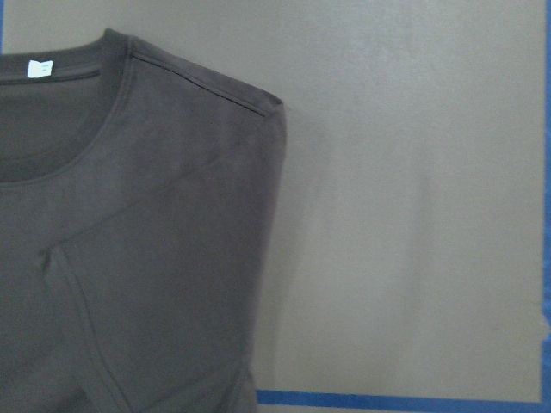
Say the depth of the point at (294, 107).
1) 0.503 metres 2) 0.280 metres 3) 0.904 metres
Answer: 2
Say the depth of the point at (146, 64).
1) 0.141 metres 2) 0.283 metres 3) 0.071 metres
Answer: 2
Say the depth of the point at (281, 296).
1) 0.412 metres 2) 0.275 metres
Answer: 2
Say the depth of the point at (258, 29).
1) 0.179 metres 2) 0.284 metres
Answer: 2
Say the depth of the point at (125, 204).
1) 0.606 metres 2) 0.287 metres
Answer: 2
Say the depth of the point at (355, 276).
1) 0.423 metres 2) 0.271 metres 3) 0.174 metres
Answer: 2
